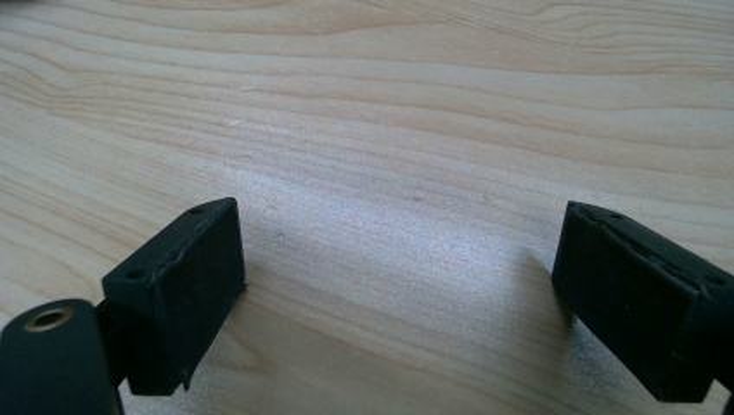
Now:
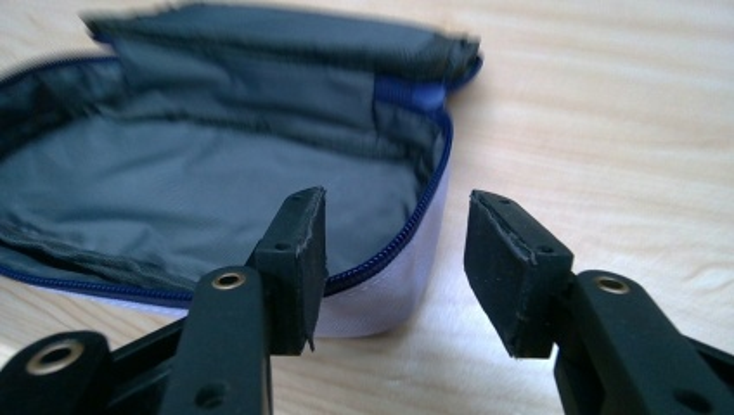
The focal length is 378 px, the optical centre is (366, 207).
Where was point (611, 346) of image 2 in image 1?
on the gripper
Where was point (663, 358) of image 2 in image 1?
on the gripper
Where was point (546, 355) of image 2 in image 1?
on the gripper
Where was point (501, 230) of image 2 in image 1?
on the gripper
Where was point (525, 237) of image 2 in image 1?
on the gripper
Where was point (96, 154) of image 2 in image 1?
out of view
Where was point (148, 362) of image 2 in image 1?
on the gripper
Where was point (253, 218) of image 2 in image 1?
out of view
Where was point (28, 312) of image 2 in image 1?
out of view
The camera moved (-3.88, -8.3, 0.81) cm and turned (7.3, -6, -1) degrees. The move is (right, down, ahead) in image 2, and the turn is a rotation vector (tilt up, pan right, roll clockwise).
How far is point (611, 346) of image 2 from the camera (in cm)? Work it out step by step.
Match in image 1: it moves with the camera, so can't triangulate
Depth by eye ≈ 5.5 cm
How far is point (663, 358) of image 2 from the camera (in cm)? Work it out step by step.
Match in image 1: it moves with the camera, so can't triangulate
Depth by eye ≈ 5.2 cm
